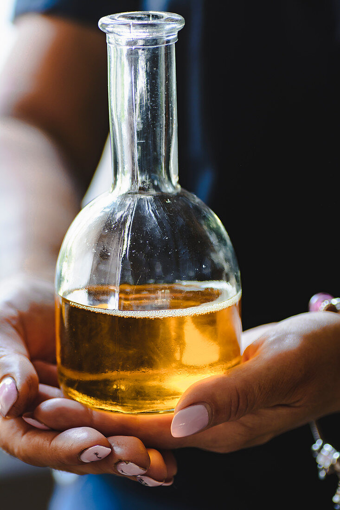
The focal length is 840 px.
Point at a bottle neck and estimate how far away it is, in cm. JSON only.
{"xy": [143, 117], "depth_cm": 38.0}
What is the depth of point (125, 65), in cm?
37.5
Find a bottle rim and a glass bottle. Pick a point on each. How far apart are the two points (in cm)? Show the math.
Bottle rim: pixel (142, 24), depth ≈ 36.1 cm
Glass bottle: pixel (144, 250), depth ≈ 36.7 cm
Gap in the image plane ≈ 9.7 cm
Depth gap = 36.7 - 36.1 = 0.6 cm
Straight-line distance = √(gap in the image plane² + depth gap²) = √(9.7² + 0.6²) = 9.7 cm
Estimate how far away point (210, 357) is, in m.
0.370
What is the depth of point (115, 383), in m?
0.365
